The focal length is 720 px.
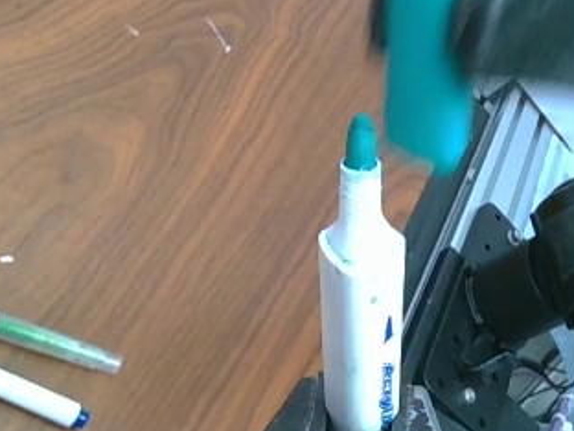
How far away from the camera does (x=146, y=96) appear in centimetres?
41.1

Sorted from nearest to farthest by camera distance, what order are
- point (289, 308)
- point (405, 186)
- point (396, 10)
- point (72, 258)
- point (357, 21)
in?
point (396, 10) → point (72, 258) → point (289, 308) → point (405, 186) → point (357, 21)

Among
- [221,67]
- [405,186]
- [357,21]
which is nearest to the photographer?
[221,67]

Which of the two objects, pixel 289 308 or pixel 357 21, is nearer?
pixel 289 308

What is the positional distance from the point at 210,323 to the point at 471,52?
0.29 meters

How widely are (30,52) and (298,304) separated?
18.5 cm

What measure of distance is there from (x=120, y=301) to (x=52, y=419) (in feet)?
0.21

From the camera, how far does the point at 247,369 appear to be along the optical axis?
36.6 centimetres

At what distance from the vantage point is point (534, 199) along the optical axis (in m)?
0.63

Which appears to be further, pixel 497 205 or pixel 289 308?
pixel 497 205

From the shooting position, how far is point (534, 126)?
0.70 metres

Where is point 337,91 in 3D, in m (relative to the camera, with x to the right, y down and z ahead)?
(0.038, -0.088, 0.524)

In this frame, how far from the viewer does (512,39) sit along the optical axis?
9.1cm

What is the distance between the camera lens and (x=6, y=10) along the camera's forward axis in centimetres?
38.3

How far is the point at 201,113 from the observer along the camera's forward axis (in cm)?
43.1

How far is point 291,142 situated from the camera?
468 millimetres

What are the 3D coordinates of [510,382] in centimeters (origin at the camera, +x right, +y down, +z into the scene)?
(15.6, 11.6, 48.0)

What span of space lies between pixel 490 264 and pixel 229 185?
0.19 meters

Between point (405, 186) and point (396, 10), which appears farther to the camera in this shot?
point (405, 186)

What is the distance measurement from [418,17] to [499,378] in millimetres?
421

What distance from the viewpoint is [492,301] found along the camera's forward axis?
0.47 meters

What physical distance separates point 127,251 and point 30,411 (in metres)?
0.09

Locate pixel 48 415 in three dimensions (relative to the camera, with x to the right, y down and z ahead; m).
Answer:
(-0.093, 0.079, 0.294)
